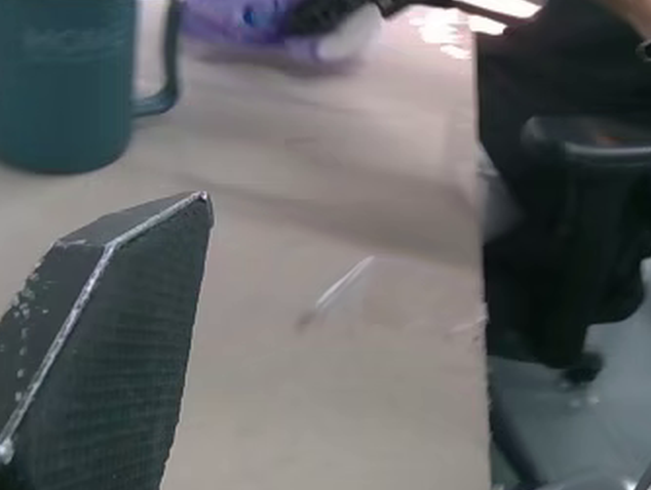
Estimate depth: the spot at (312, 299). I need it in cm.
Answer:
32.4 cm
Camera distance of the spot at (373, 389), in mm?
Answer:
288 mm
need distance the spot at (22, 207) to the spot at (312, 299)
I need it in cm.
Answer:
13.4 cm
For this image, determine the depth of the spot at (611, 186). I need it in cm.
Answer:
78.7 cm
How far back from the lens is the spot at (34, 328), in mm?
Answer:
68 mm
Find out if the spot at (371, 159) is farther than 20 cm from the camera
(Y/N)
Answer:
Y
